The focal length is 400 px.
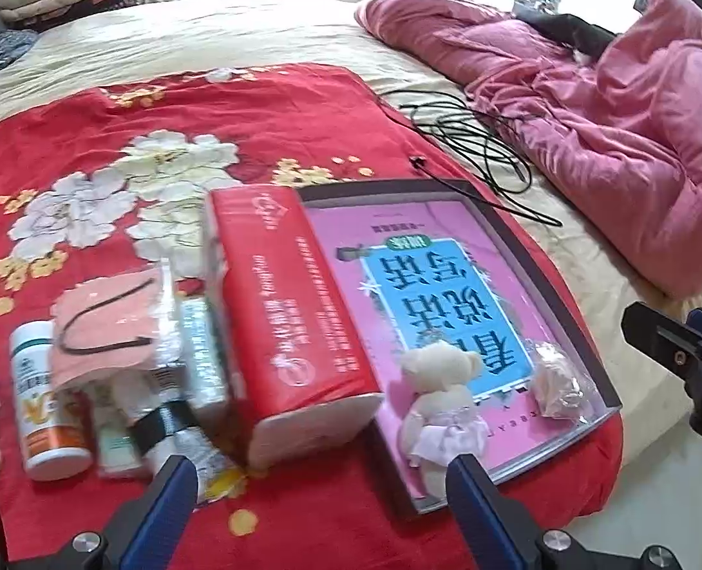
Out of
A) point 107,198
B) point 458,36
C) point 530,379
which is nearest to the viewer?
point 530,379

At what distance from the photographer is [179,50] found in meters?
0.75

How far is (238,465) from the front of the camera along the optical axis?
0.749 ft

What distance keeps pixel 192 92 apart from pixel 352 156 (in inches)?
11.43

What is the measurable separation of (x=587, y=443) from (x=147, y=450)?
1.148 ft

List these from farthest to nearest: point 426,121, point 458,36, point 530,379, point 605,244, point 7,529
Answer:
point 458,36 → point 426,121 → point 605,244 → point 530,379 → point 7,529

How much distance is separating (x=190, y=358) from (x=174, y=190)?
0.823 ft

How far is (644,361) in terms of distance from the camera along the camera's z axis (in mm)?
379

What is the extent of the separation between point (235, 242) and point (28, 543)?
24.8cm

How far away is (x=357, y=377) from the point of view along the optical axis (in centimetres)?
20.3

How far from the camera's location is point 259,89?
1.897 feet

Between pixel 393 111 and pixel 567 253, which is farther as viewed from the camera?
pixel 393 111

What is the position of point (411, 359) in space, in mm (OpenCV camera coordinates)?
(42, 51, 267)

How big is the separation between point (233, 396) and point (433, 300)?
20.3 cm

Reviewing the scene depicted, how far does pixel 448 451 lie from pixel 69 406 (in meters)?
0.25

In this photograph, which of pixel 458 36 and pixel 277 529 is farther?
pixel 458 36

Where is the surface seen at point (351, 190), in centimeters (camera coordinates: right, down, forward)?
(0.1, -9.8, 40.3)

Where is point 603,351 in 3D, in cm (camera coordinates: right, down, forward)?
(28.2, 6.1, 37.1)

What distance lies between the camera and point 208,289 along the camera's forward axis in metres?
0.26

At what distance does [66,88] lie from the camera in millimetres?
585

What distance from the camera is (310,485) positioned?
0.23 m

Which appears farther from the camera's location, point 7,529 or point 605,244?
point 605,244

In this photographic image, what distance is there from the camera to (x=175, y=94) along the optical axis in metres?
0.53
